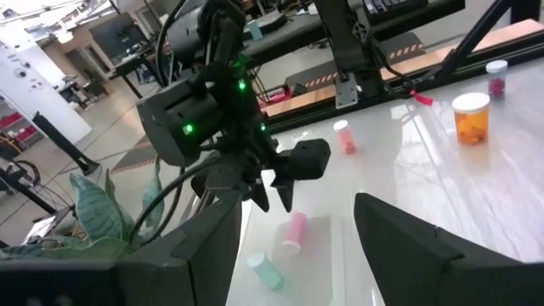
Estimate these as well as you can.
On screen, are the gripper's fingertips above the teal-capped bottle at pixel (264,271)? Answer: yes
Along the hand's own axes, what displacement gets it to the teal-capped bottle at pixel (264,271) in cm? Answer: 2.3 centimetres left, 19.9 centimetres down and 17.8 centimetres forward
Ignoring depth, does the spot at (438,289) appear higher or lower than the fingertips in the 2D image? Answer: lower
